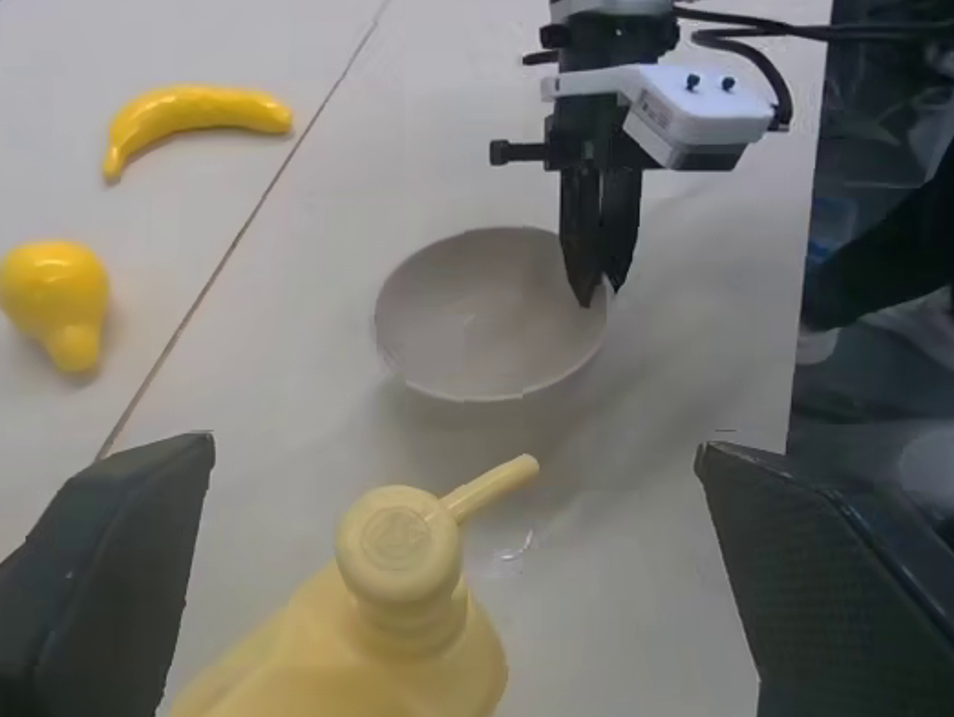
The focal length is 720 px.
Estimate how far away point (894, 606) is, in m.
0.064
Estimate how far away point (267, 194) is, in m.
0.469
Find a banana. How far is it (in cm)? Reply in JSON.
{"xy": [156, 114], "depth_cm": 49.3}
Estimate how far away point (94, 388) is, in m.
0.382
